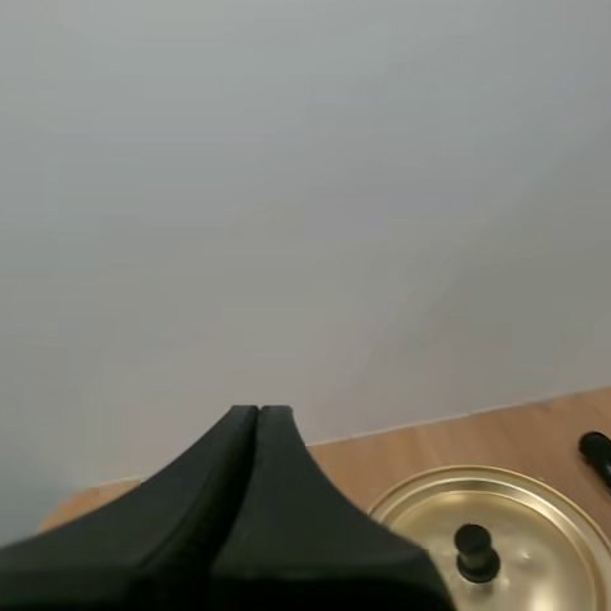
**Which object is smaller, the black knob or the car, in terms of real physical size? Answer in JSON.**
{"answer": "black knob"}

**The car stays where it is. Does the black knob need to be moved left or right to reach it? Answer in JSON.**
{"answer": "right"}

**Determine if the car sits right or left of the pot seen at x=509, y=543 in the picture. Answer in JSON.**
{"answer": "right"}

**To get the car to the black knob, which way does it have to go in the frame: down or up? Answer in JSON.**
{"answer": "down"}

